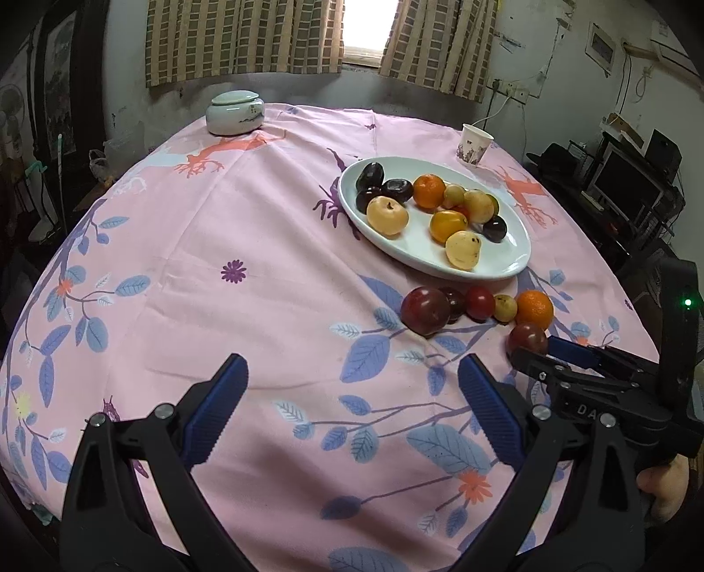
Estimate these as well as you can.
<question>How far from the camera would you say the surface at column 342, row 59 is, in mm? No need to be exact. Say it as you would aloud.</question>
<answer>eight hundred sixty-seven millimetres</answer>
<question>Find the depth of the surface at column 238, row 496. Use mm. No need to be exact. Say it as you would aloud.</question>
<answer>one hundred thirteen millimetres</answer>
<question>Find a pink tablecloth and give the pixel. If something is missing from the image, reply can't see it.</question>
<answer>column 246, row 229</answer>
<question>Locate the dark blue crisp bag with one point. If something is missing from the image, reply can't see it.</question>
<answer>can't see it</answer>
